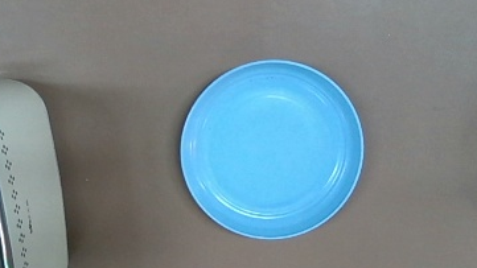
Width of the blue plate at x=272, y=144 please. 198 mm
